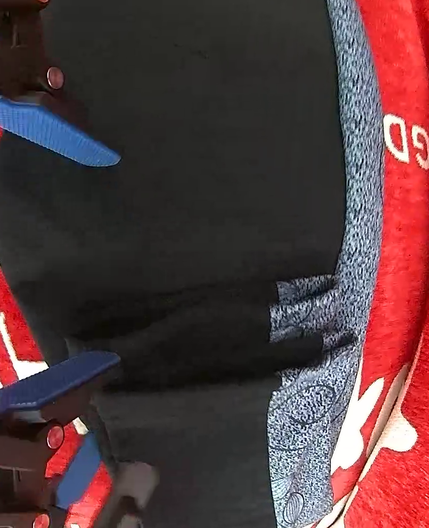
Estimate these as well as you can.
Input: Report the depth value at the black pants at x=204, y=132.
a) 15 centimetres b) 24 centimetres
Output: a) 15 centimetres
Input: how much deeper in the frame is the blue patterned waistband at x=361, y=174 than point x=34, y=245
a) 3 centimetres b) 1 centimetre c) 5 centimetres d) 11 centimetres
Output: a) 3 centimetres
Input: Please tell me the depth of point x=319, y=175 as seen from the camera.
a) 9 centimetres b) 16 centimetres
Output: b) 16 centimetres
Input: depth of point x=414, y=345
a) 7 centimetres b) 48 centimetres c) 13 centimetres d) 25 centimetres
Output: d) 25 centimetres
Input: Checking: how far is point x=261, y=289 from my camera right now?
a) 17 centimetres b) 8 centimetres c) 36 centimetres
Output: a) 17 centimetres
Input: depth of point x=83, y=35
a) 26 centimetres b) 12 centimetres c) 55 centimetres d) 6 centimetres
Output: b) 12 centimetres
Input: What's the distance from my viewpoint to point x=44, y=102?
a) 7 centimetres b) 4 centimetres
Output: a) 7 centimetres
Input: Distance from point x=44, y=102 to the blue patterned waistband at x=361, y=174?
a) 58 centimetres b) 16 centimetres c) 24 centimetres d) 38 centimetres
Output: b) 16 centimetres
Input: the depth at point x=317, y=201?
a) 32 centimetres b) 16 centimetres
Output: b) 16 centimetres
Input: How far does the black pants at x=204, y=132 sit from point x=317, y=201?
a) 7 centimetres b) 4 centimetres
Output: a) 7 centimetres
